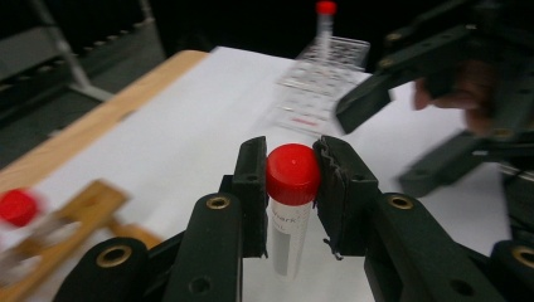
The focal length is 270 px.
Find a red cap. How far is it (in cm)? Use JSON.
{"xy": [294, 175], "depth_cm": 8.4}
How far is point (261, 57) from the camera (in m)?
0.547
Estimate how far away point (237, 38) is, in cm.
135.2
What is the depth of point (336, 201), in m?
0.077
